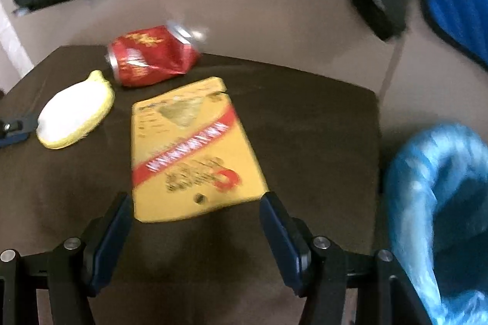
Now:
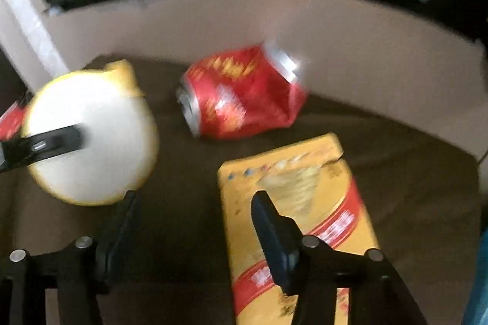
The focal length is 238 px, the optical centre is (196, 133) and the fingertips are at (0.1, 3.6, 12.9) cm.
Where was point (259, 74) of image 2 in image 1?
[163, 41]
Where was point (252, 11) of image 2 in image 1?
out of view
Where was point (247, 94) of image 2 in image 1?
[153, 55]
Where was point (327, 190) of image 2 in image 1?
[207, 111]
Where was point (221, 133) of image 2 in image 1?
[135, 82]
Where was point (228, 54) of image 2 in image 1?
[145, 31]
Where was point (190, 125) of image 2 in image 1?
[116, 81]
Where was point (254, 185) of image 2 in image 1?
[155, 113]
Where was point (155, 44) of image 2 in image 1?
[98, 32]
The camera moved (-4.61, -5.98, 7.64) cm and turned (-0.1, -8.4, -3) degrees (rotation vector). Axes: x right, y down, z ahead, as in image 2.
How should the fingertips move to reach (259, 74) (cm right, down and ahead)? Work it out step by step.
In image 1: (163, 41)
Lens distortion: too large to triangulate
Depth ≈ 18.6 cm
Right of the camera ≈ 5.2 cm
Down from the camera ≈ -4.9 cm
From the fingertips = (right, down, depth) - fingertips = (5.2, -4.9, 18.6) - (0.1, 3.6, 12.9) = (5.1, -8.5, 5.7) cm
Between the fingers? no
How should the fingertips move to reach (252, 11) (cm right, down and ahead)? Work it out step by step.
In image 1: out of view, so can't triangulate
Depth ≈ 19.4 cm
Right of the camera ≈ 5.2 cm
Down from the camera ≈ -11.3 cm
From the fingertips = (right, down, depth) - fingertips = (5.2, -11.3, 19.4) - (0.1, 3.6, 12.9) = (5.1, -14.9, 6.5) cm
Between the fingers? no
